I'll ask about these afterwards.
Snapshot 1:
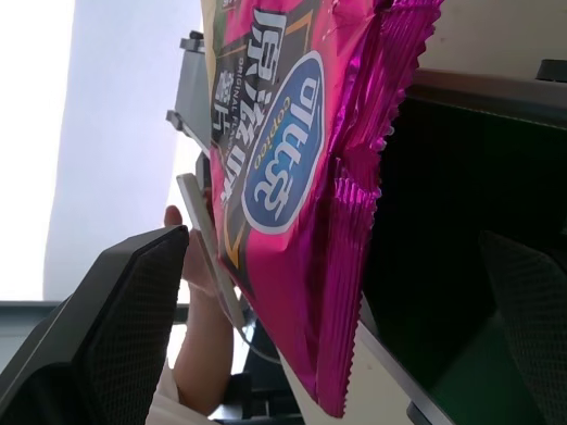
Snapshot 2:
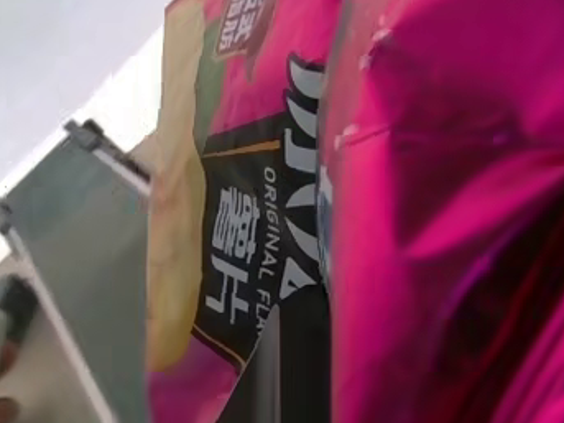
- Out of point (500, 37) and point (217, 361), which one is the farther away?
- Point (217, 361).
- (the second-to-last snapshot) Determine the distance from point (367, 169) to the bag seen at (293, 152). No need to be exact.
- Approximately 1 inch.
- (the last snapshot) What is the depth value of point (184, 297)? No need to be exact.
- Approximately 5 inches.
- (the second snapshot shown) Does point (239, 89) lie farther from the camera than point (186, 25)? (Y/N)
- N.
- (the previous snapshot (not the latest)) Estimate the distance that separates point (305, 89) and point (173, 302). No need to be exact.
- Approximately 2 inches.
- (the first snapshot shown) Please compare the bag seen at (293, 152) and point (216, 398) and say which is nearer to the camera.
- The bag seen at (293, 152).
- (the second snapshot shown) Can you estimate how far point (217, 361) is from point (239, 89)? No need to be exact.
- Approximately 2 inches.
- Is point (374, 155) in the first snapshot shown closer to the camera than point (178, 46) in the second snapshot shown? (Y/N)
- Y.
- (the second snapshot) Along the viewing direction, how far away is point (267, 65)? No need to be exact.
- Approximately 4 inches.
